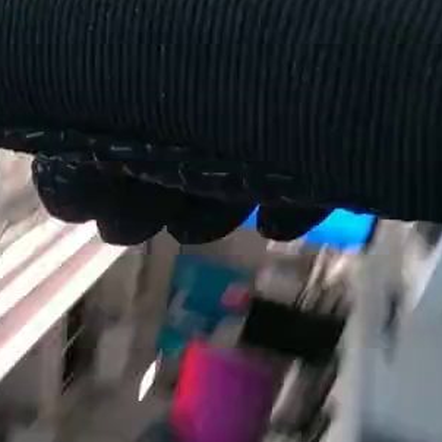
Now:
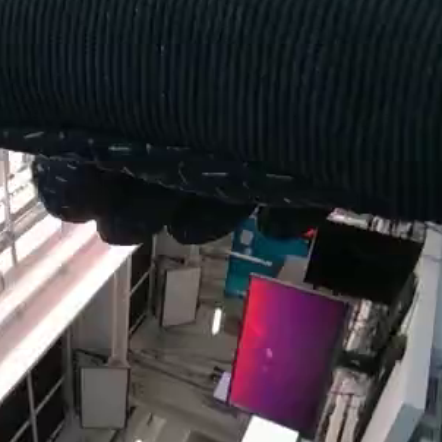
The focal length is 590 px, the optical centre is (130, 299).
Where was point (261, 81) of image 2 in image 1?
on the gripper
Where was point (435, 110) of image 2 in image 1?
on the gripper
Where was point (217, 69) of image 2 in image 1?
on the gripper
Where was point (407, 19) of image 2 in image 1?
on the gripper
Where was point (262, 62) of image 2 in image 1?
on the gripper
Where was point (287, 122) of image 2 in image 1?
on the gripper
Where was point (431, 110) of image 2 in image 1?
on the gripper
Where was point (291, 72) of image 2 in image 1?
on the gripper
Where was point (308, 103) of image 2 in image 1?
on the gripper
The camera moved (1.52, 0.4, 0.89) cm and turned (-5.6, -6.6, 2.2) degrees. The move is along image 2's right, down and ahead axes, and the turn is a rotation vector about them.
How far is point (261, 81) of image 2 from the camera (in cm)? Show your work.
In image 1: it moves with the camera, so can't triangulate
Depth by eye ≈ 6.0 cm
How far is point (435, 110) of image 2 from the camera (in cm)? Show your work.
In image 1: it moves with the camera, so can't triangulate
Depth by eye ≈ 5.4 cm
